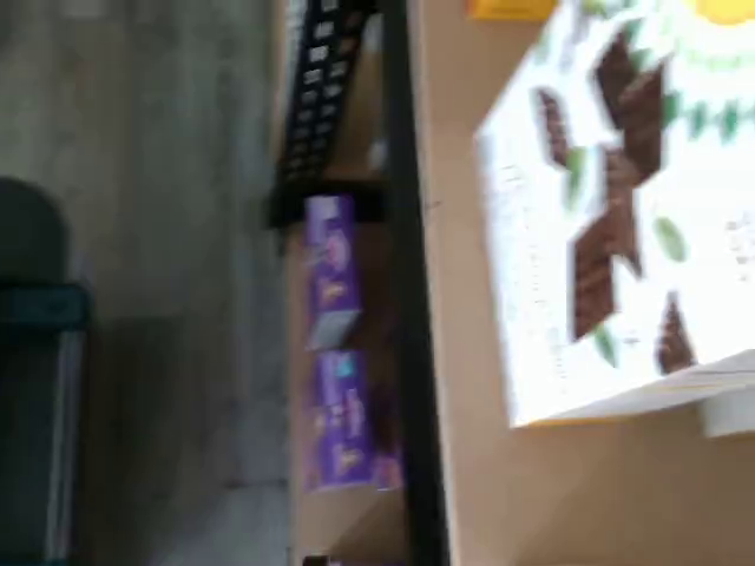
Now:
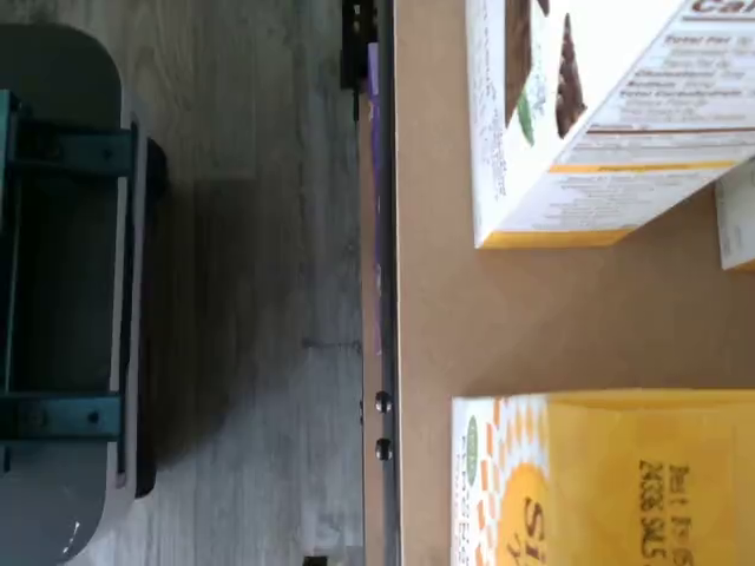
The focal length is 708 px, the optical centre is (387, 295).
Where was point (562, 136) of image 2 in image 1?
[666, 373]
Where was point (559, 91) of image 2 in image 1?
[663, 341]
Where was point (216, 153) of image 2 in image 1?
[137, 291]
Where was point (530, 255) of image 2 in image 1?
[558, 433]
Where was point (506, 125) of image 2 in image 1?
[573, 341]
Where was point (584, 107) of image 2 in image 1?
[696, 363]
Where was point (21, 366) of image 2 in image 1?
out of view
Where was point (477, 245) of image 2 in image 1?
[512, 425]
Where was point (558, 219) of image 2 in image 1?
[603, 413]
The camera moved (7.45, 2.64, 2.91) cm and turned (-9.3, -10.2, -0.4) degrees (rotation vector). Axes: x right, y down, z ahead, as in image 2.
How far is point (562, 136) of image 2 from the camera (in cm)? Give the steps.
Match in image 1: (666, 373)
Lens distortion: small
Corrected for the turn = (666, 373) rotated by (9.3, 10.2, 0.4) degrees = (822, 262)
Shift in x = 822 - 562 = 260 px
Pixels from centre = 822 - 387 = 435 px
Depth = (focal length * move right - pixels from centre * move ahead) / shift = (708 * 7.45 - 435 * 2.91) / 260 = (5274.6 - 1265.85) / 260 = 4008.75 / 260 = 15.4 cm
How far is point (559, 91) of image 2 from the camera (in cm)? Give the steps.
Match in image 1: (663, 341)
Lens distortion: small
Corrected for the turn = (663, 341) rotated by (9.3, 10.2, 0.4) degrees = (822, 227)
Shift in x = 822 - 559 = 263 px
Pixels from centre = 822 - 387 = 435 px
Depth = (focal length * move right - pixels from centre * move ahead) / shift = (708 * 7.45 - 435 * 2.91) / 263 = (5274.6 - 1265.85) / 263 = 4008.75 / 263 = 15.2 cm
